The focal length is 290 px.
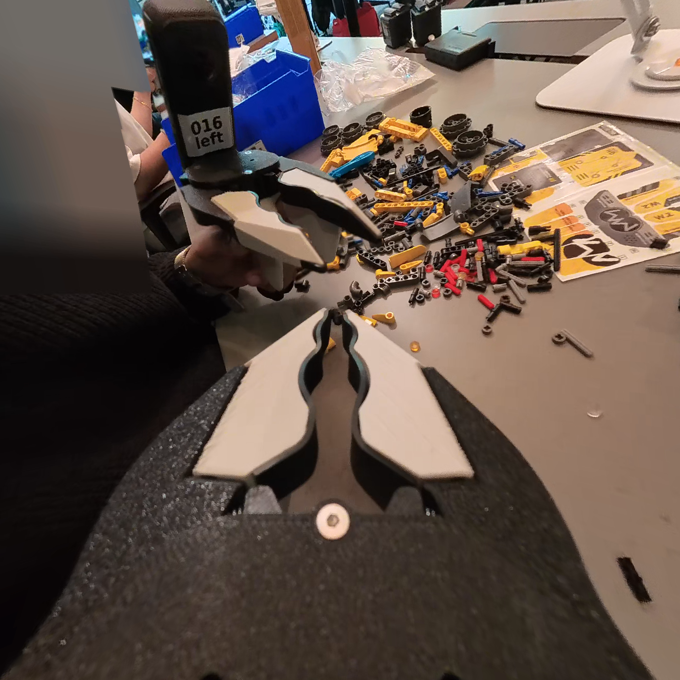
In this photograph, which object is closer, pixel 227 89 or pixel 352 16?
pixel 227 89

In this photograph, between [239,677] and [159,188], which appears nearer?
[239,677]

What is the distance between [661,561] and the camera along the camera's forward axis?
0.14m

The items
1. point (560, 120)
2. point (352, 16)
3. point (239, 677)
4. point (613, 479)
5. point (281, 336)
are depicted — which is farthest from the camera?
point (352, 16)

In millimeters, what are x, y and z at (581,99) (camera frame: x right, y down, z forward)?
(279, -277, 329)

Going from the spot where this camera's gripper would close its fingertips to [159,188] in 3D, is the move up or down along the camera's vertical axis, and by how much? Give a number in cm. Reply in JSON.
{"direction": "up", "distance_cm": 45.1}

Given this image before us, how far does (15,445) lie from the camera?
15.1cm

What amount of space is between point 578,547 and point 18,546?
0.922 feet

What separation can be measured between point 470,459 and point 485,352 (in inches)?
6.75

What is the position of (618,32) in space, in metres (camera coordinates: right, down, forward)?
(0.373, -0.413, 0.383)

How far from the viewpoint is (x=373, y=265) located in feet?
0.98

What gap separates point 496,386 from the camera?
202mm

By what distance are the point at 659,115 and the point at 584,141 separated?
60mm

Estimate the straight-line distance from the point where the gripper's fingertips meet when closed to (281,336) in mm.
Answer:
159

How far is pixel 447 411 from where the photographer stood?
3.12 inches

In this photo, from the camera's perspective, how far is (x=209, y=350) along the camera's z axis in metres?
0.32

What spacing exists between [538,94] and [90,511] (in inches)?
23.82

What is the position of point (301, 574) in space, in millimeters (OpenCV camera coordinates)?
(-6, 37, 45)

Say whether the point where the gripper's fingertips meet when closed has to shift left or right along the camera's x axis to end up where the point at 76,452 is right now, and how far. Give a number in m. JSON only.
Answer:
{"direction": "left", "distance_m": 0.159}

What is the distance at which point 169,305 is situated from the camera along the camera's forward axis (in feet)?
0.90

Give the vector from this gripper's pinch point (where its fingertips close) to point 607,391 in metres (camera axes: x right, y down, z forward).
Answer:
(0.167, 0.047, 0.026)

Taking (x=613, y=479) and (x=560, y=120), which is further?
(x=560, y=120)

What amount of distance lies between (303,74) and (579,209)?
454 mm

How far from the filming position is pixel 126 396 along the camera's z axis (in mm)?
213

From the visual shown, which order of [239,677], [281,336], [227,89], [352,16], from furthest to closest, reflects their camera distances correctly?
[352,16], [281,336], [227,89], [239,677]

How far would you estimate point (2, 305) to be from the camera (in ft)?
0.55

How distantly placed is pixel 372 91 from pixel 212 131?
1.383 ft
